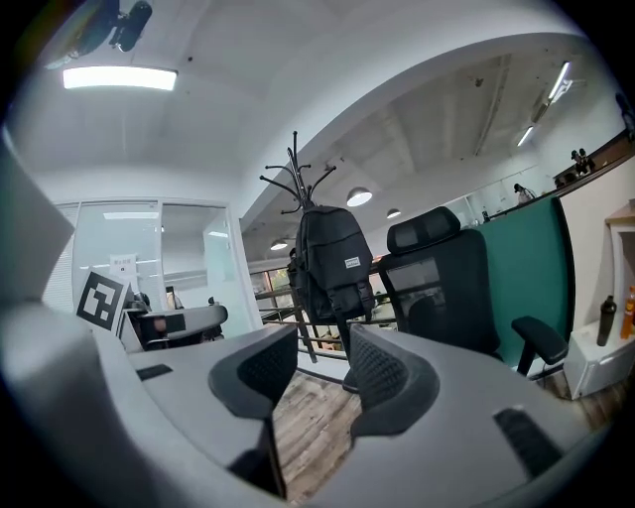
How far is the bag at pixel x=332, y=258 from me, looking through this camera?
50 cm.
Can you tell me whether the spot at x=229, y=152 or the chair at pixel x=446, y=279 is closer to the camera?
The chair at pixel x=446, y=279.
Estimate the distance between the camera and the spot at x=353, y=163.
312 cm.
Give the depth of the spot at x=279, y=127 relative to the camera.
151 cm.
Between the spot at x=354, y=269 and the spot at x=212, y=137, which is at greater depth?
The spot at x=212, y=137.
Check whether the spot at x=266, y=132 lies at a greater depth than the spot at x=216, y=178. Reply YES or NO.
NO.
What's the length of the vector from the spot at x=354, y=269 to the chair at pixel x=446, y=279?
45 cm.
